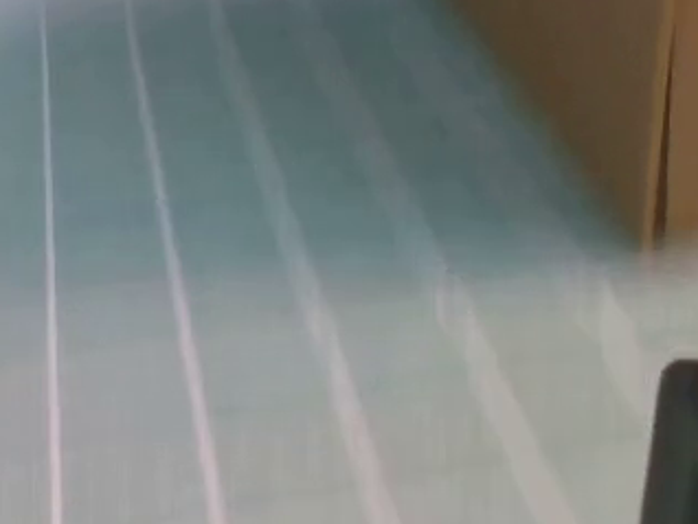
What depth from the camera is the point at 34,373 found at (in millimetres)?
465

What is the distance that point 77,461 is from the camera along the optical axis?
424 millimetres

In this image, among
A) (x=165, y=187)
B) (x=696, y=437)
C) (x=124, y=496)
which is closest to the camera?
(x=696, y=437)

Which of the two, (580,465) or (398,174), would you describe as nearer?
(580,465)

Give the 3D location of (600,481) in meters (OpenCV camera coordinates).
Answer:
(0.074, 0.065, 0.409)

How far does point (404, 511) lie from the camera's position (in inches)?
15.74

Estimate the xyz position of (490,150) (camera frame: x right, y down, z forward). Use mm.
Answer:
(62, -49, 587)

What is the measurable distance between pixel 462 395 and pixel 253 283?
102 millimetres

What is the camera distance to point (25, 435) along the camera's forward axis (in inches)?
17.16

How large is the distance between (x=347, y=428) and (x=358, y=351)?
41 mm

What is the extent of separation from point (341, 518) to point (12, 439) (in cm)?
11.6

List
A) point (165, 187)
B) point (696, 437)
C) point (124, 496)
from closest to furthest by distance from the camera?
1. point (696, 437)
2. point (124, 496)
3. point (165, 187)

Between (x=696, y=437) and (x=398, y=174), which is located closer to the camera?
(x=696, y=437)

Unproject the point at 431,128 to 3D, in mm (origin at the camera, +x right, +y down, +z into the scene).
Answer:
(38, -61, 610)

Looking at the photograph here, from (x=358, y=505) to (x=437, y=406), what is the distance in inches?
2.05

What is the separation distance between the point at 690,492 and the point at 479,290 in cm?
38.8

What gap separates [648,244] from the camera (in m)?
0.509

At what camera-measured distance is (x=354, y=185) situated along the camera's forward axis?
568 millimetres

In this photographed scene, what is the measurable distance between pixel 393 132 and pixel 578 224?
0.113 metres

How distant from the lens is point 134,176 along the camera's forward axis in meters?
0.586

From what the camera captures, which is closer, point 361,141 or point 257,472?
point 257,472

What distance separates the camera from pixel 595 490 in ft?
1.329

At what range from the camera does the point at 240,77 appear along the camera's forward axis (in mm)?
671
